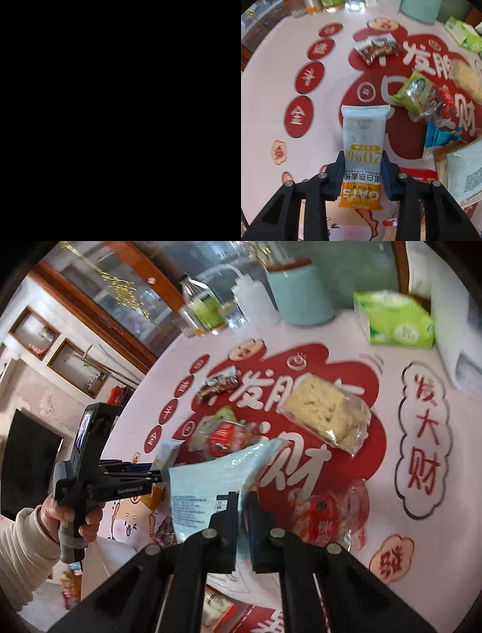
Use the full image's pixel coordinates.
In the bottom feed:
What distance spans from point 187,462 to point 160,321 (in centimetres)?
139.4

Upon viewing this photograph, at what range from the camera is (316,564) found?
0.218 feet

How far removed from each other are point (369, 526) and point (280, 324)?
1.299 ft

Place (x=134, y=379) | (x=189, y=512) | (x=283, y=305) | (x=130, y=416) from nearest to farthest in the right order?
(x=189, y=512)
(x=283, y=305)
(x=130, y=416)
(x=134, y=379)

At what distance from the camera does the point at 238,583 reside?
16.8cm

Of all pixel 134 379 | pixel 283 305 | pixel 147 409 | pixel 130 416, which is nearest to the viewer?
pixel 283 305

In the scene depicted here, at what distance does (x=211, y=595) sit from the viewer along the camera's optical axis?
0.16 m

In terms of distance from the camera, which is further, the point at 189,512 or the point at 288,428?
the point at 288,428

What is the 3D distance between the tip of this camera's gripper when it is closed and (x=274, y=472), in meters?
0.09

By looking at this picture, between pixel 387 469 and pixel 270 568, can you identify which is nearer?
pixel 270 568

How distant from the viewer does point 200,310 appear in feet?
1.19

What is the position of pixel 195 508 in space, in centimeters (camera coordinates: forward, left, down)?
(14.2, 3.8, 4.9)

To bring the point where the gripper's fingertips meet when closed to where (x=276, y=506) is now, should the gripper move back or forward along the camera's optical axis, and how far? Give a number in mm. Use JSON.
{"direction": "forward", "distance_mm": 63}

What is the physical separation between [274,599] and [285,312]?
1.434ft

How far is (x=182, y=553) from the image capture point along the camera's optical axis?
6.5 cm

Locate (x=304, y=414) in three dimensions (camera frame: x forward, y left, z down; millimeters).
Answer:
(192, -70, -37)

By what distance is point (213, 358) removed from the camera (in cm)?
37.6

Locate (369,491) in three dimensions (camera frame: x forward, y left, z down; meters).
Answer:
(0.150, -0.130, 0.044)

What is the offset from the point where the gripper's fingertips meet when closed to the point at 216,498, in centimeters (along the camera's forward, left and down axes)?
(0.7, 2.0, 0.1)

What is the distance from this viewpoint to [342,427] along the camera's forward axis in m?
0.16

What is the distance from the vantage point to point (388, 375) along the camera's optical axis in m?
0.18

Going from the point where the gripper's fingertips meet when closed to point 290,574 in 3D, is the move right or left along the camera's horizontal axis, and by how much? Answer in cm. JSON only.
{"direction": "right", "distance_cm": 1.7}

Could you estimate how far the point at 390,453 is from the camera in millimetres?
151

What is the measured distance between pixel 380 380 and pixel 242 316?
359mm

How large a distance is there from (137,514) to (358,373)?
435mm

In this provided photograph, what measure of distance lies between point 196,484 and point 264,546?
0.09 meters

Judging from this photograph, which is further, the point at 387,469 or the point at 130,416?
the point at 130,416
